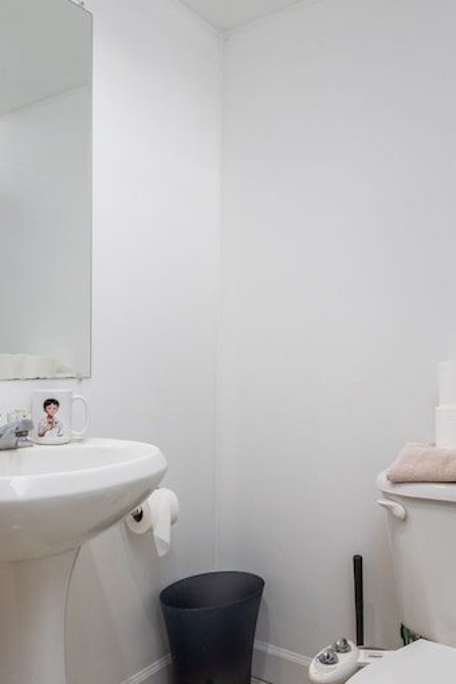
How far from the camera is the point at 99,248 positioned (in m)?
1.66

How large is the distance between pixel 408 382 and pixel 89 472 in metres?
1.00

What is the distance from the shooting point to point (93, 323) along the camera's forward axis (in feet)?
5.37

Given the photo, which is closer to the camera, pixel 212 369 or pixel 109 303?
pixel 109 303

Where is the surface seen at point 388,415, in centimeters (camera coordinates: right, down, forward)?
(46, 21, 170)

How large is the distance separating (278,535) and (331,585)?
8.9 inches

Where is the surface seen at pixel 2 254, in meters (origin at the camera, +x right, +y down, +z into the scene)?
(-0.55, -0.21, 1.46)

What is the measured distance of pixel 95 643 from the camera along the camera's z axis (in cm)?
160

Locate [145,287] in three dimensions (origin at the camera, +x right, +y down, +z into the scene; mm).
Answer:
(-250, -162, 1795)

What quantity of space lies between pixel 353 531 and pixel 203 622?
51cm

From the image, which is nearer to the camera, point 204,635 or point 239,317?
point 204,635

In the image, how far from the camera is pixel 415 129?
5.58ft

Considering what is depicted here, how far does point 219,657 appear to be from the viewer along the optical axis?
1669 mm

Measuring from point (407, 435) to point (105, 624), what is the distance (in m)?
1.00

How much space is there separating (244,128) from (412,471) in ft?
4.24

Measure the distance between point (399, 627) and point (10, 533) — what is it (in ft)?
3.94

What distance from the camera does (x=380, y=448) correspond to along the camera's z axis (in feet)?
5.64

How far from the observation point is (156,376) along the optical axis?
71.8 inches

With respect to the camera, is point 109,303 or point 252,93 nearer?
point 109,303

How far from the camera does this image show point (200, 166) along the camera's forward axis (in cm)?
201

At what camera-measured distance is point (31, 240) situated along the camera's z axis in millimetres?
1514
